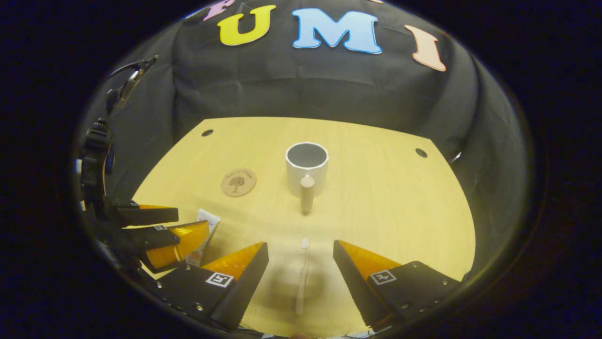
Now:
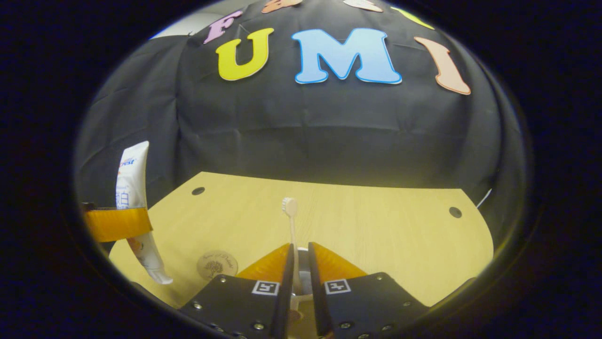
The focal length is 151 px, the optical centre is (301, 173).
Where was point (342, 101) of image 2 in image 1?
[330, 62]
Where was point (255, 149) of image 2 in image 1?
[255, 97]
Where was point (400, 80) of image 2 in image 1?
[380, 51]
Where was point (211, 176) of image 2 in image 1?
[216, 120]
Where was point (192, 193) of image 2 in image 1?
[202, 135]
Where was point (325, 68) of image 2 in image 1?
[319, 38]
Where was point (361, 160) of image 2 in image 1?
[342, 105]
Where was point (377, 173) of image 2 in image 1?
[355, 116]
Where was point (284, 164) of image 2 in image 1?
[280, 107]
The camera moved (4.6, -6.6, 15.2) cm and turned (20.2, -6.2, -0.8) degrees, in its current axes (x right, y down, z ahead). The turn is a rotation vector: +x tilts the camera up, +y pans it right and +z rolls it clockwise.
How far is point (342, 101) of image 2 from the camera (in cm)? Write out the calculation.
In image 1: (330, 62)
Lens distortion: too large to triangulate
Depth by eye ~ 42.7 cm
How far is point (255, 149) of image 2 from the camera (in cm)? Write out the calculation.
In image 1: (255, 97)
Lens distortion: too large to triangulate
Depth by eye ~ 60.8 cm
